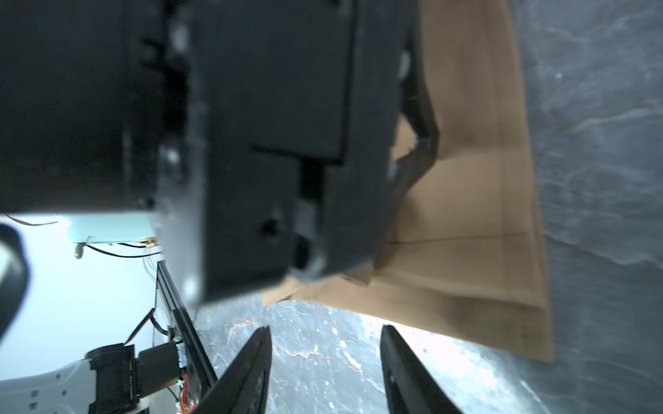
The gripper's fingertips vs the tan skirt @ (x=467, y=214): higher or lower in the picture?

Lower

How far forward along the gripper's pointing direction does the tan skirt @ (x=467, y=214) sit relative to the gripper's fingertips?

3.2 centimetres

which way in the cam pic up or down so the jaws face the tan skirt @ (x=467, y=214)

Up

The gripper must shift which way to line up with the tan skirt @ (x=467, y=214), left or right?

Right

